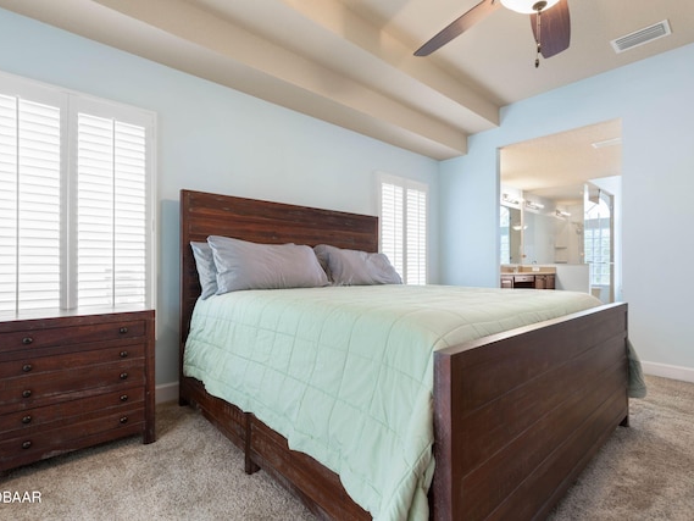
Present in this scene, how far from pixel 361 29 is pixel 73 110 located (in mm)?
2066

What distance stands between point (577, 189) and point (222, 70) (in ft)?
24.6

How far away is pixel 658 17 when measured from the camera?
280 cm

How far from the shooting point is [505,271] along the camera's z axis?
637 centimetres

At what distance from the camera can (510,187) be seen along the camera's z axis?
7.27 m

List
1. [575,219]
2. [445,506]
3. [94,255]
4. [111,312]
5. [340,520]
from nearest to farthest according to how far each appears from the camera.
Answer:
1. [445,506]
2. [340,520]
3. [111,312]
4. [94,255]
5. [575,219]

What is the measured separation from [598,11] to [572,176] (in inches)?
169

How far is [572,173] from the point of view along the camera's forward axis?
6259mm

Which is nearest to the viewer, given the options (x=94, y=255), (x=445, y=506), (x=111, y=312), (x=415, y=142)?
(x=445, y=506)

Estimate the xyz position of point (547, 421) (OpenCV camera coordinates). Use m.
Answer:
(0.73, 0.59, 1.35)

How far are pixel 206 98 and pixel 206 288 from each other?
60.3 inches

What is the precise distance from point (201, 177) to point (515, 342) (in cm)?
246

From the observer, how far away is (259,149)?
3.09 metres

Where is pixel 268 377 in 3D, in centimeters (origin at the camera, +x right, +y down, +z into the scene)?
(-34, 50, 153)

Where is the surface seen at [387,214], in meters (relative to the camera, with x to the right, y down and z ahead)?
(0.47, -0.54, 4.23)

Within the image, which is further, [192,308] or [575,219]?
[575,219]

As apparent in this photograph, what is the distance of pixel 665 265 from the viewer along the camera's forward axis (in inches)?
127

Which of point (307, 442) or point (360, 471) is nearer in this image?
point (360, 471)

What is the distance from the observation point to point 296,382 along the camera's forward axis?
4.52ft

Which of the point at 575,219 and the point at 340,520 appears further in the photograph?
the point at 575,219

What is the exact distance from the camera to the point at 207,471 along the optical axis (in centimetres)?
166

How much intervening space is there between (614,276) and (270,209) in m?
6.27

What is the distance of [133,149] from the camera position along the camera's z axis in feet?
7.85
